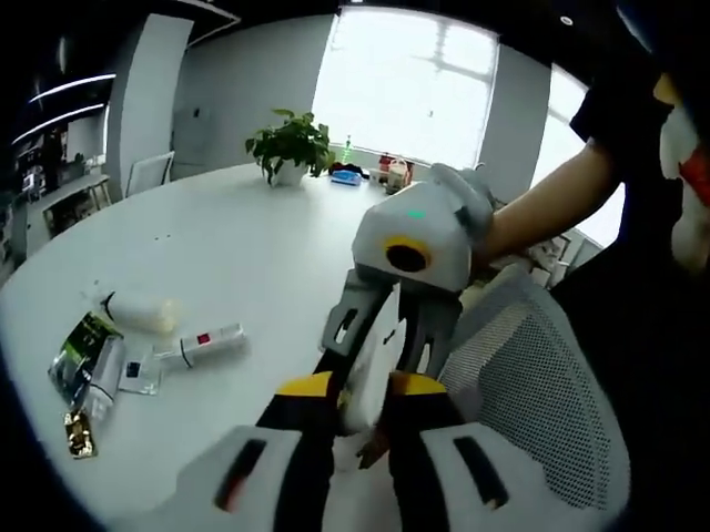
the depth at the spot at pixel (293, 108)?
2063 millimeters

In terms of distance from the camera, does the spot at pixel (364, 165) exceed the potted plant at (291, 144)?
yes

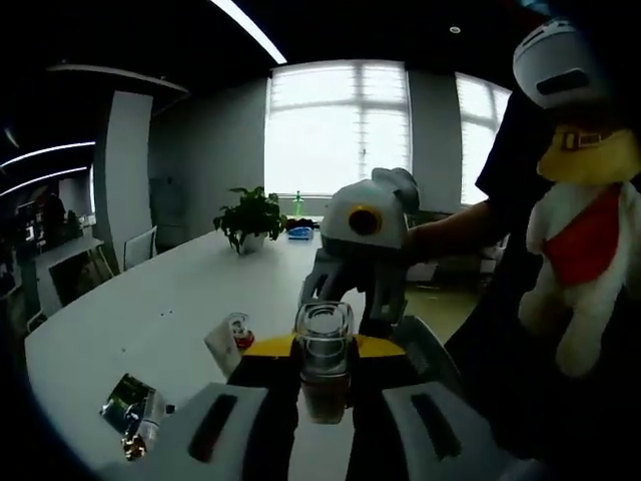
the depth at the small sachet at (229, 341)?
272 millimeters

In terms of distance from the camera, does the spot at pixel (197, 171) exceed the spot at pixel (441, 330)?
yes

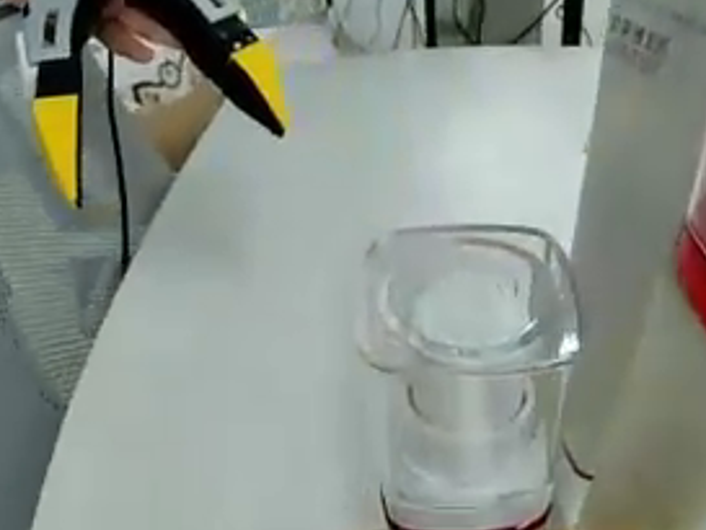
the depth at the white tube at (671, 117)?
78 millimeters

In terms of distance from the camera, does the spot at pixel (588, 55) exceed the spot at pixel (86, 329)?
yes

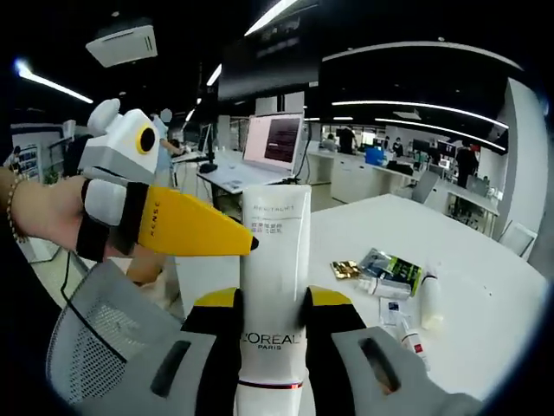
the depth at the spot at pixel (385, 264)?
376 millimeters

In terms of distance from the camera, does the spot at pixel (149, 244) exceed the white tube at (273, 286)?
no

